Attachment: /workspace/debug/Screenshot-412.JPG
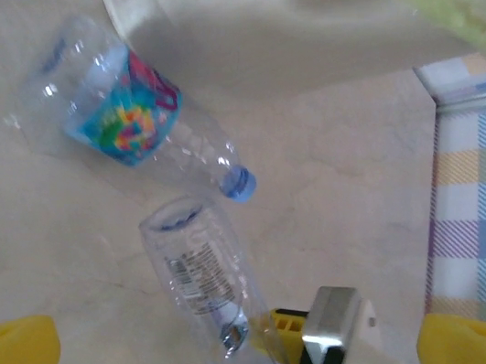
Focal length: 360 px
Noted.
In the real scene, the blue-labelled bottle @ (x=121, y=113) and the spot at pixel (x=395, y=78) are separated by 64 centimeters, point to point.
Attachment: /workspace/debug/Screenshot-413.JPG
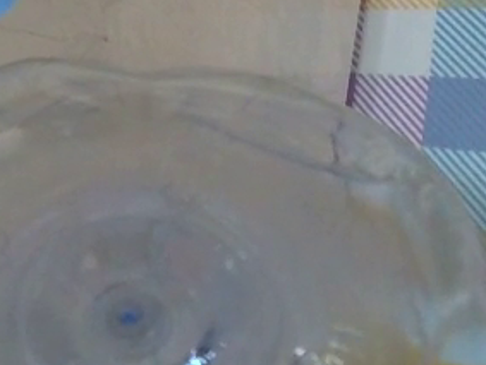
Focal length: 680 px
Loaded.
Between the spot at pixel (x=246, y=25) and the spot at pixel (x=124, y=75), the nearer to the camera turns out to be the spot at pixel (x=124, y=75).
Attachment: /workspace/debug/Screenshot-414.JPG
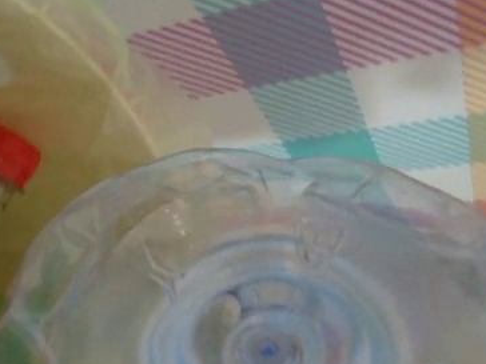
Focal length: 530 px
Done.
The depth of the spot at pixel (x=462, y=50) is 39 centimeters.
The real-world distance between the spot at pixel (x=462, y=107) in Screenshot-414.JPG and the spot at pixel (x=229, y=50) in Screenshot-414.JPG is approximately 21 centimeters.
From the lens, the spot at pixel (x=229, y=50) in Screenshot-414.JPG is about 42 centimeters away.
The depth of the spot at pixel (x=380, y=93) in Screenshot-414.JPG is 45 centimeters.
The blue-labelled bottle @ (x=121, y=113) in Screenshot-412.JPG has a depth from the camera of 22 centimeters.
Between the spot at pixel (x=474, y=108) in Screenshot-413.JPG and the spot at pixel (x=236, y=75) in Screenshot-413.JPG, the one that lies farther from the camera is the spot at pixel (x=474, y=108) in Screenshot-413.JPG.
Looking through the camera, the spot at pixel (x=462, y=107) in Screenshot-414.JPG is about 45 centimeters away.
